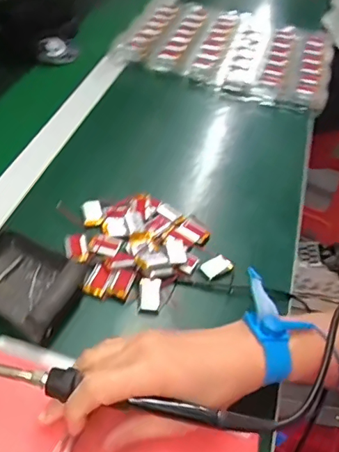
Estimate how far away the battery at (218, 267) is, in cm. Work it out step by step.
Opposite edges: (202, 274), (230, 260)
Actual size ≈ 3.1 cm
Size in the image = sqrt((230 - 202)^2 + (274 - 260)^2) = 31 px
Focal length ≈ 480 px
Depth = focal length * actual size / size in the image = 480 * 3.1 / 31 = 48.0 cm
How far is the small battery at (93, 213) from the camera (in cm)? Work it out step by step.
Opposite edges: (92, 200), (92, 227)
Actual size ≈ 2.9 cm
Size in the image = 227 - 200 = 27 px
Depth = focal length * actual size / size in the image = 480 * 2.9 / 27 = 51.6 cm
